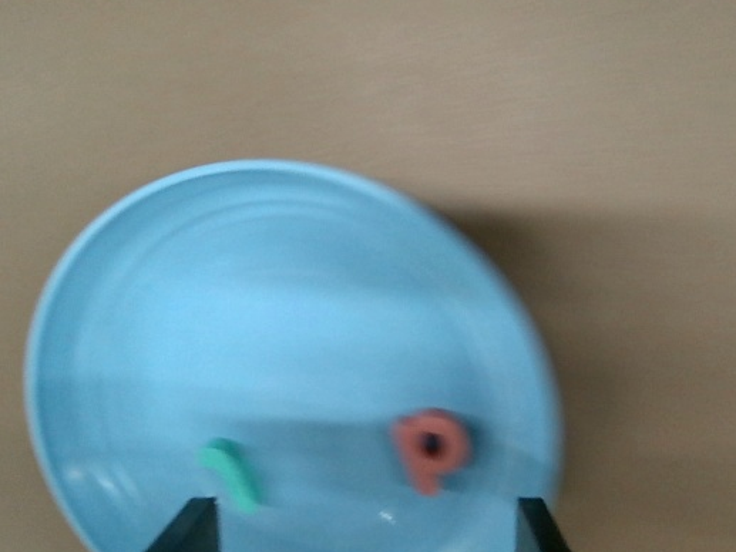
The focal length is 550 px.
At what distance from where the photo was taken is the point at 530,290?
193mm

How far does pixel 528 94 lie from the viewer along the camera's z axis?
181 mm

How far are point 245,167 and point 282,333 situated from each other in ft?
0.209

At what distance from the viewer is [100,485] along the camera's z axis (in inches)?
8.79

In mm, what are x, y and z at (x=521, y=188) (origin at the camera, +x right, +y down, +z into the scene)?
(53, -30, 187)

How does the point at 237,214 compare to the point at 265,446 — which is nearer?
the point at 237,214

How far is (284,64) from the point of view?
19.5 centimetres

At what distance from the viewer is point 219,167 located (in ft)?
0.608

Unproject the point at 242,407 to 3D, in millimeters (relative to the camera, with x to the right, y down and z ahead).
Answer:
(-49, 52, 219)

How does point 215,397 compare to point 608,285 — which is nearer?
point 608,285

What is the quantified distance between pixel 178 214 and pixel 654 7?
0.170m

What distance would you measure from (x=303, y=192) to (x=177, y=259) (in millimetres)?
57

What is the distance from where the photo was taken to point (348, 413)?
0.212m

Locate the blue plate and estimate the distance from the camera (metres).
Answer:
[301,229], 0.198 metres

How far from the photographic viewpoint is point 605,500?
0.664 ft

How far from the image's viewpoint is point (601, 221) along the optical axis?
184 millimetres
